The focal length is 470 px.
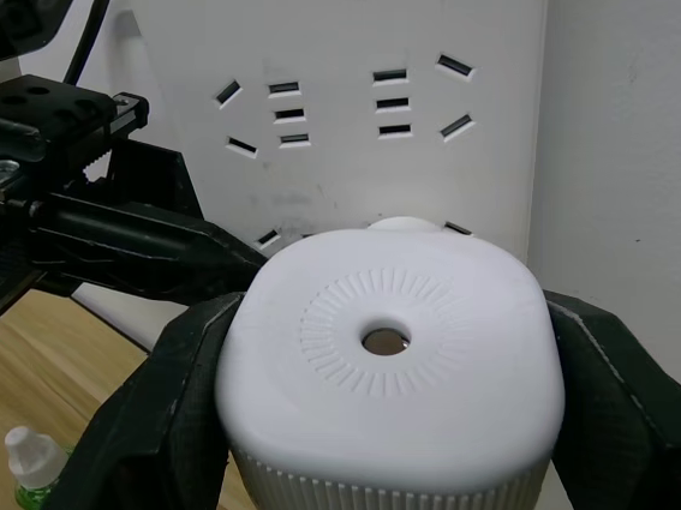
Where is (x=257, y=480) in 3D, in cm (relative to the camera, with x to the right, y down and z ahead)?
(-1.3, 3.4, 7.1)

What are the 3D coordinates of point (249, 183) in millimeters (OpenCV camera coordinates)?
(-23, -18, 120)

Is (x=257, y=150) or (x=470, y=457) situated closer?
(x=470, y=457)

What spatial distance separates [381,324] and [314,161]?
47 mm

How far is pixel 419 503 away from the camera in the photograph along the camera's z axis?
64mm

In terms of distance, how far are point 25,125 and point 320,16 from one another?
8.4 cm

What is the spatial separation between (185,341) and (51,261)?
7.2 cm

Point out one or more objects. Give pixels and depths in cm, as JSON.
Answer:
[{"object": "heater", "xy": [384, 366], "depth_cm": 7.6}]

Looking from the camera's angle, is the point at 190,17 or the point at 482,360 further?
the point at 190,17

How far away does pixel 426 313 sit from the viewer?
8.4 cm

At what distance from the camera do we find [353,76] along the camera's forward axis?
10.1cm

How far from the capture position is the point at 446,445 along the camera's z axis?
0.065 metres

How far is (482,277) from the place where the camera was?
88 millimetres

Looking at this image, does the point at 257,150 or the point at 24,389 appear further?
the point at 24,389

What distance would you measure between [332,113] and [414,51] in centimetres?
2.2

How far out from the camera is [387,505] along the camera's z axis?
0.065 meters

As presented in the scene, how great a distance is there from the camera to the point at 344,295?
8.9 cm

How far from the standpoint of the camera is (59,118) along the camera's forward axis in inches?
5.12
